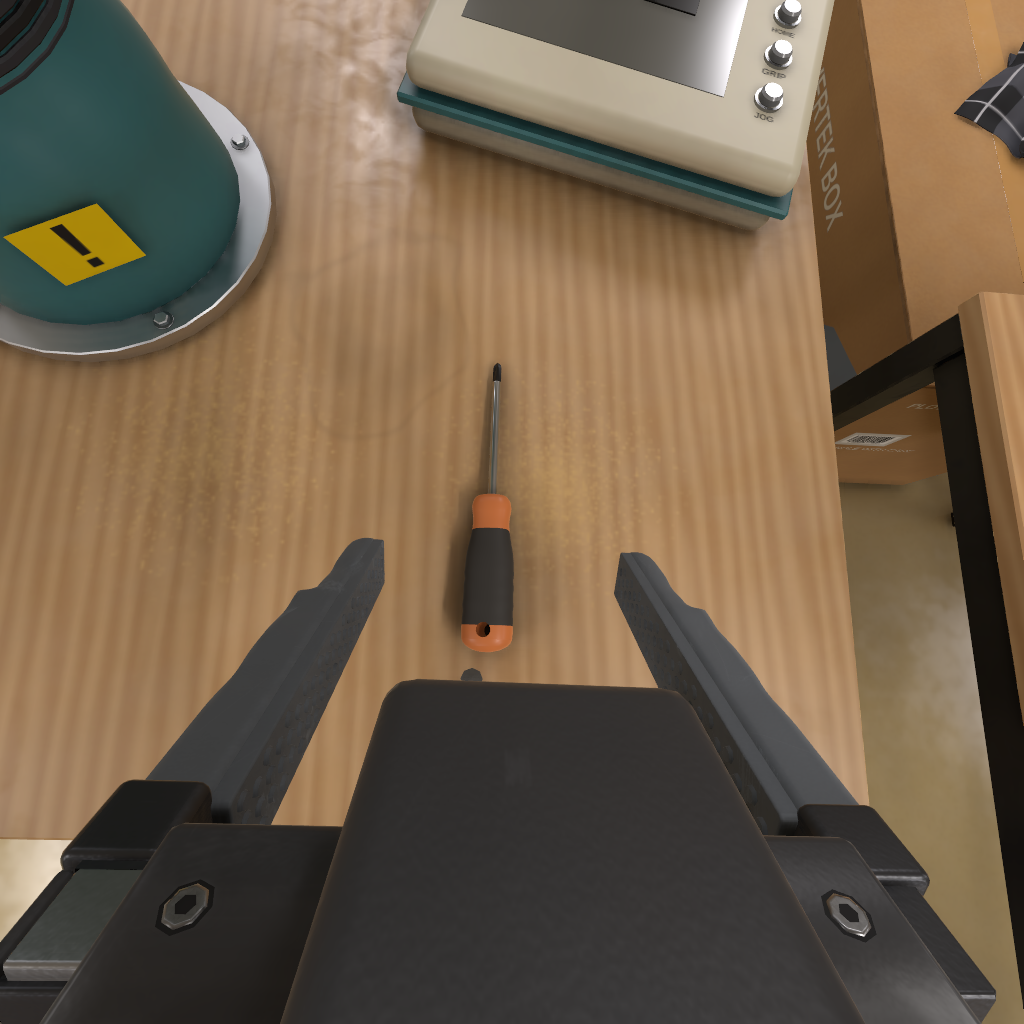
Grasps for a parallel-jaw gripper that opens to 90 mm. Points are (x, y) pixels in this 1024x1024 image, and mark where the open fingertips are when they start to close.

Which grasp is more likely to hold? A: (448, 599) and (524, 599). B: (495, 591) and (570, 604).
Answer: A

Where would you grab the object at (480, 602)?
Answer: [[450, 569], [526, 571]]

